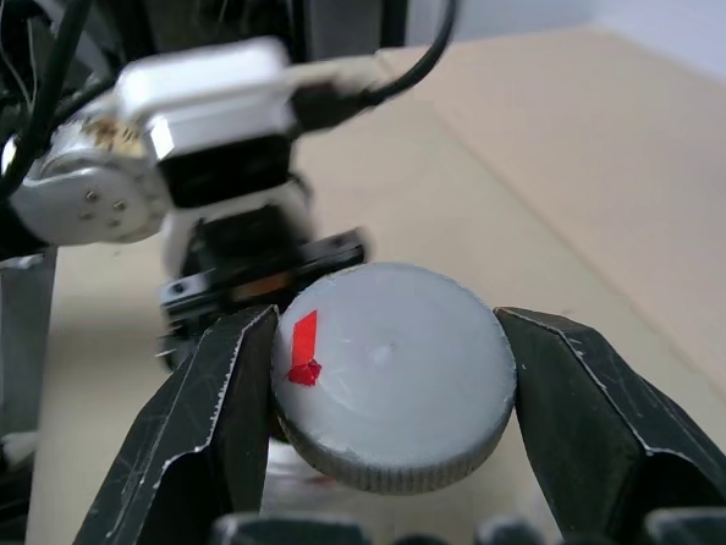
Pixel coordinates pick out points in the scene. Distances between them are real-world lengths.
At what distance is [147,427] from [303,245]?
0.411ft

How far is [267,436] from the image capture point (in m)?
0.09

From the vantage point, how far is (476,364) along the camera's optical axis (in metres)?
0.09

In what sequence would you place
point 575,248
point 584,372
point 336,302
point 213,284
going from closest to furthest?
point 584,372 < point 336,302 < point 213,284 < point 575,248

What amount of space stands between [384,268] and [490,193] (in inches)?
14.49

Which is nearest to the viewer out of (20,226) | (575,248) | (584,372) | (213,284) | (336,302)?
(584,372)

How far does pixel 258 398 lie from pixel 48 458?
0.26 meters

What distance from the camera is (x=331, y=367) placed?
89 mm

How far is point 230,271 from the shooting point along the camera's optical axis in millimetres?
170

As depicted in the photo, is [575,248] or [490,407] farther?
[575,248]

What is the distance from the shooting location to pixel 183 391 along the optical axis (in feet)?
0.22

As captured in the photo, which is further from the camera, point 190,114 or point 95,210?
point 95,210

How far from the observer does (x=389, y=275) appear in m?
0.10

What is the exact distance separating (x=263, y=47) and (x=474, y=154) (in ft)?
1.27

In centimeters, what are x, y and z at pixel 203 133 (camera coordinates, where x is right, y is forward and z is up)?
(-4.3, 12.9, 3.8)

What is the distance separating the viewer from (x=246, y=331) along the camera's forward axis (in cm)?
8.1

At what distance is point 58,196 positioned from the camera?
0.21 metres

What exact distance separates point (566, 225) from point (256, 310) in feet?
1.26

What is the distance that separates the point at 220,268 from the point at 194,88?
66 millimetres

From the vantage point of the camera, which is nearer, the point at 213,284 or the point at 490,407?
the point at 490,407

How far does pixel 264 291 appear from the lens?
0.17m

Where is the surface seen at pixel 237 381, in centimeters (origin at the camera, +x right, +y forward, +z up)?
(-1.8, 6.9, -1.6)

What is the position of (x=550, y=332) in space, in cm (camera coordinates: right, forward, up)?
(3.2, 8.2, -1.0)
